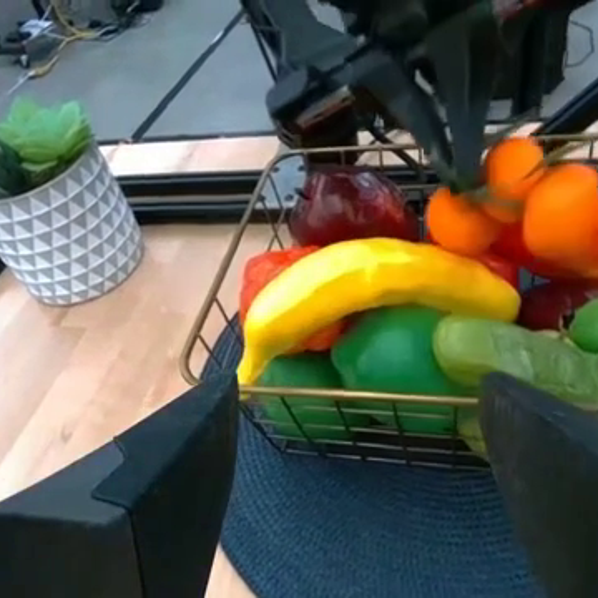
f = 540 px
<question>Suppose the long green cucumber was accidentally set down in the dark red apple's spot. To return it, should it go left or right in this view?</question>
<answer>right</answer>
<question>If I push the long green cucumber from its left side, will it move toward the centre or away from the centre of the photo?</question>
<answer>away from the centre</answer>
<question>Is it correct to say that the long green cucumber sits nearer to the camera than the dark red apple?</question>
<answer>yes</answer>
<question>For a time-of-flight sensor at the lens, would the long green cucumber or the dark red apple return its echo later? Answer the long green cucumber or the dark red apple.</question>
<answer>the dark red apple</answer>
